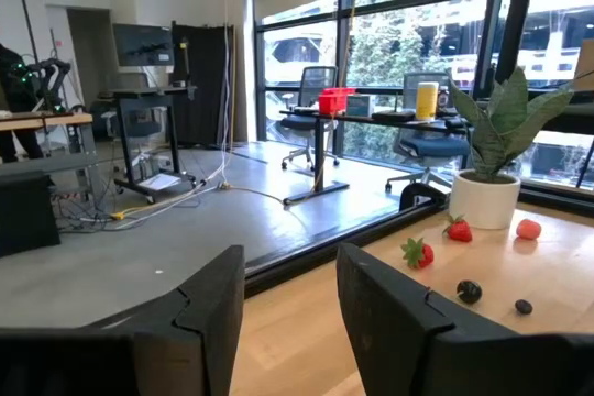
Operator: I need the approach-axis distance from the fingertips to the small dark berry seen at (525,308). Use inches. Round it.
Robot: About 8 in along the axis.
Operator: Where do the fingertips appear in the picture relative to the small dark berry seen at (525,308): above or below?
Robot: The fingertips appear above the small dark berry seen at (525,308) in the picture.
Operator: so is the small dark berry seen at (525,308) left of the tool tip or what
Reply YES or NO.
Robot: NO
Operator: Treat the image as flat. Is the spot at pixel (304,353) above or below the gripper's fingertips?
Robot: In the image, the spot at pixel (304,353) is below the gripper's fingertips.
